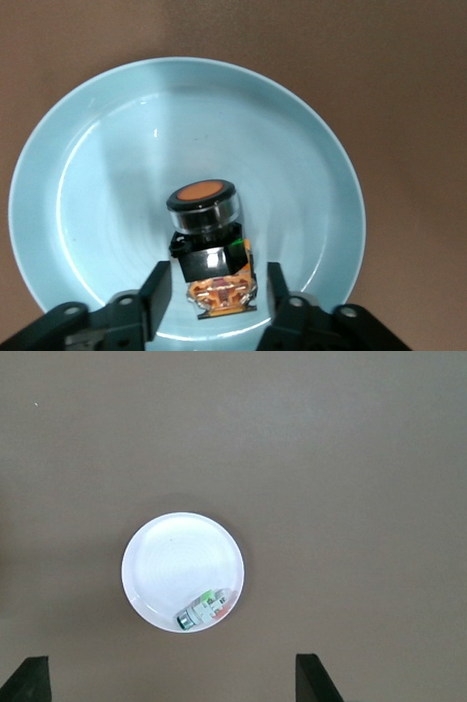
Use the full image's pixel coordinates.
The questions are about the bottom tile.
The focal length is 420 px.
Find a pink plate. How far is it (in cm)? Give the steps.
Location: (176, 558)
Edge pixels: (139, 529), (226, 616)
Size in pixels = √((226 − 139)² + (616 − 529)²) = 123 px
True size ≈ 18.4 cm
Distance from the camera = focal length × true size / size in pixels = 420 × 18.4 / 123 = 62.8 cm
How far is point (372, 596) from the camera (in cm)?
64.5
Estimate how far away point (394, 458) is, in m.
0.622
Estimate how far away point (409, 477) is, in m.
0.624
